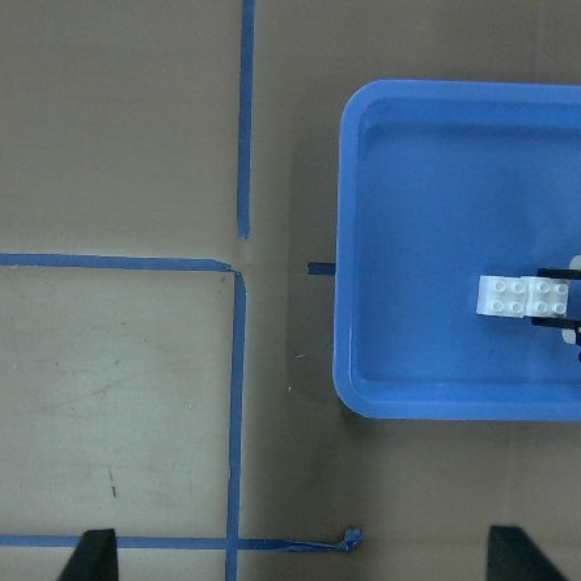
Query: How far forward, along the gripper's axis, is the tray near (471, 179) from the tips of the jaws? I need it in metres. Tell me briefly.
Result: Something like 0.364 meters.
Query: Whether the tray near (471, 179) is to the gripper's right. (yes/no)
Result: Yes.
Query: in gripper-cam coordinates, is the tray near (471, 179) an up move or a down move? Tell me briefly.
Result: Up, in the camera frame.
